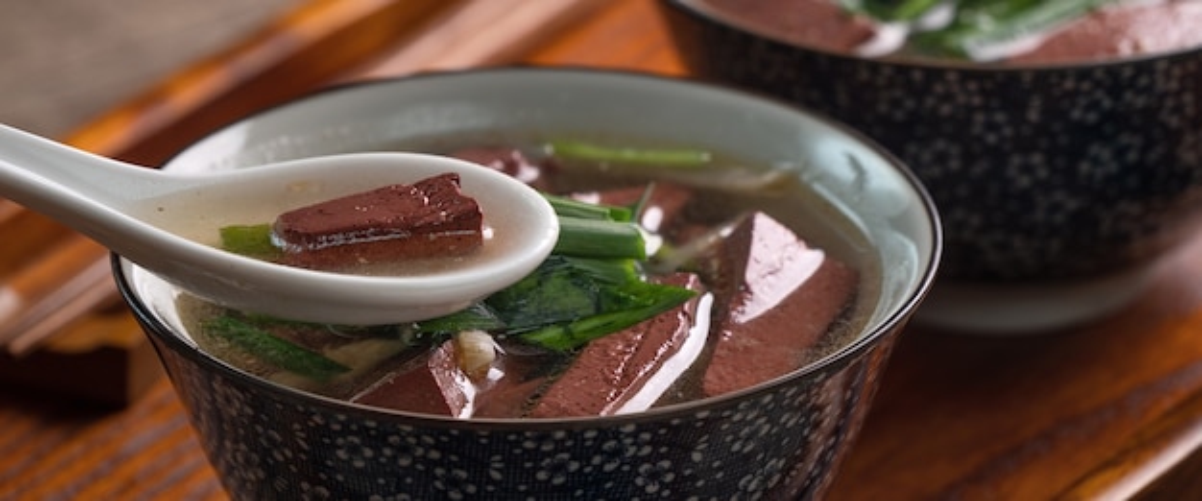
The dark liver piece at (383, 225) lies at roughly 37.6 cm from the camera.
The camera depth at the bowl rim at (561, 423) is 34.5 cm.
The depth of the chopped green onion at (630, 154) is 45.6 cm.
The distance from the camera to the green vegetable stem at (273, 348) is 38.2 cm.
The spot at (37, 273) sits 48.8 cm from the camera.
From the viewpoint of this photo, the spot at (851, 277) is 41.7 cm away.
From where the picture was taken, the spot at (256, 50) is about 55.8 cm away.
As far as I can tell, the spot at (388, 210) is 37.9 cm from the camera.
